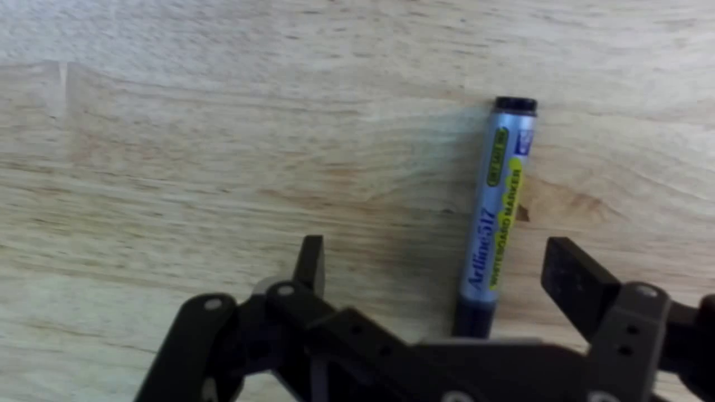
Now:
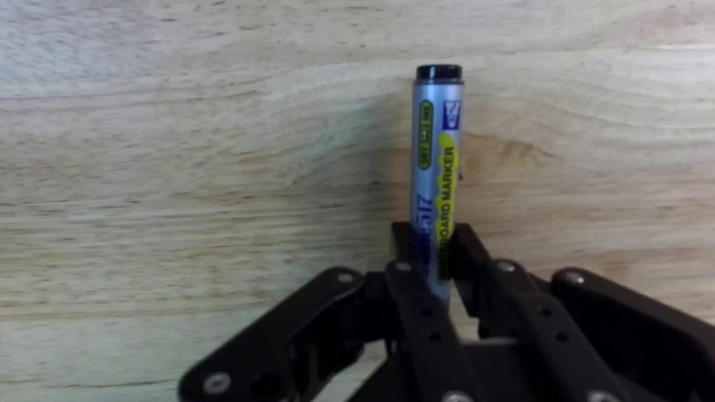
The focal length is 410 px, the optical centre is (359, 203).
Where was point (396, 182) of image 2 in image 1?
[466, 213]
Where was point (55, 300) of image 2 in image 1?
[132, 267]
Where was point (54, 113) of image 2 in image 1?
[172, 101]
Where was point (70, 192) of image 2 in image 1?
[169, 173]
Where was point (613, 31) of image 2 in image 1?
[695, 110]
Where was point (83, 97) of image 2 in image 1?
[201, 91]
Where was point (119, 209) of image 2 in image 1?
[210, 195]
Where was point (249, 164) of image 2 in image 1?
[335, 175]
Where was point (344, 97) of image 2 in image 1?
[434, 129]
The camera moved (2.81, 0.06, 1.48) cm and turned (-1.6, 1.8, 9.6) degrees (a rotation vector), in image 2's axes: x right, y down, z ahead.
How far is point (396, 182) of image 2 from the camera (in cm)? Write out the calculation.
In image 1: (466, 213)
Lens distortion: small
Without the rotation = (466, 213) rotated by (1.6, -1.8, -9.6) degrees = (452, 185)
Disparity in x = 452 − 396 = 56 px
Pixels from centre = 452 − 359 = 93 px
Depth = (focal length × move right − pixels from centre × move ahead) / disparity = (410 × 2.81 − 93 × 1.48) / 56 = (1152.1 − 137.64) / 56 = 1014.46 / 56 = 18.1 cm
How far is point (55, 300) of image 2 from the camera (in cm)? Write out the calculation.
In image 1: (132, 267)
Lens distortion: small
Without the rotation = (132, 267) rotated by (1.6, -1.8, -9.6) degrees = (129, 295)
Disparity in x = 129 − 55 = 74 px
Pixels from centre = 129 − 359 = -230 px
Depth = (focal length × move right − pixels from centre × move ahead) / disparity = (410 × 2.81 − (-230) × 1.48) / 74 = (1152.1 − (-340.4)) / 74 = 1492.5 / 74 = 20.2 cm
